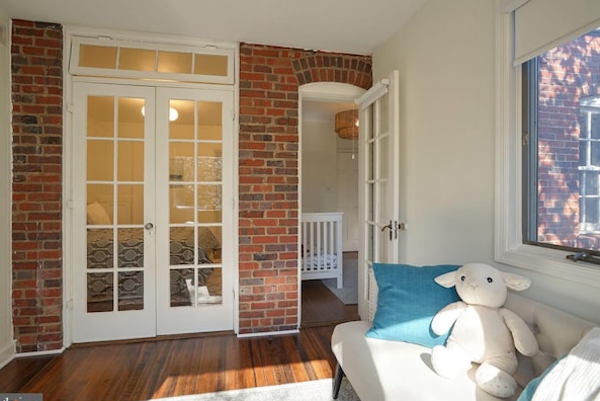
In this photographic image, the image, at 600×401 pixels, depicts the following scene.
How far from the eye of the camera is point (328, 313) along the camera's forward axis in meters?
3.13

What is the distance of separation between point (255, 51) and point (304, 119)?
3.35m

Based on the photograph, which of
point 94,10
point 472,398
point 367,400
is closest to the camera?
point 472,398

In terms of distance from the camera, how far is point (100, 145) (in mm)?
2497

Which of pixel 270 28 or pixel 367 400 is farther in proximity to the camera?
pixel 270 28

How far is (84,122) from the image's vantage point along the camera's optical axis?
245cm

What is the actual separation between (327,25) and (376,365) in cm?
238

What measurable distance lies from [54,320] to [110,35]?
237cm

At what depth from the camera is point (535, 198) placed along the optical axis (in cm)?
147

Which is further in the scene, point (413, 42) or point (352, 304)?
point (352, 304)

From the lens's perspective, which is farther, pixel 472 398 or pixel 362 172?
pixel 362 172

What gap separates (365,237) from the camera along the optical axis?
2.80 m

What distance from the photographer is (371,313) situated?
2321 millimetres

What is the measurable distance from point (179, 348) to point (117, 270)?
85cm

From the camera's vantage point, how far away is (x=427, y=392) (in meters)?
1.11

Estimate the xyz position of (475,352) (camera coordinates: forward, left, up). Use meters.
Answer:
(1.25, -0.74, -0.64)

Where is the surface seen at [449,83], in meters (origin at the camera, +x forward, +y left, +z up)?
(1.89, -0.95, 0.74)

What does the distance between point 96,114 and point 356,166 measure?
4.87 metres

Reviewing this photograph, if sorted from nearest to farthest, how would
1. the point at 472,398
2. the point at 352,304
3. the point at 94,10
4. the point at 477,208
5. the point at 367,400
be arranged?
the point at 472,398
the point at 367,400
the point at 477,208
the point at 94,10
the point at 352,304

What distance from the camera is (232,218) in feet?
8.89

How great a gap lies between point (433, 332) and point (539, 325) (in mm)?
414

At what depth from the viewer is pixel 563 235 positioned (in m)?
1.36

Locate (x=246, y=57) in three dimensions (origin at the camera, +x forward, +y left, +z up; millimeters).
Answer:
(2658, 483, 1294)
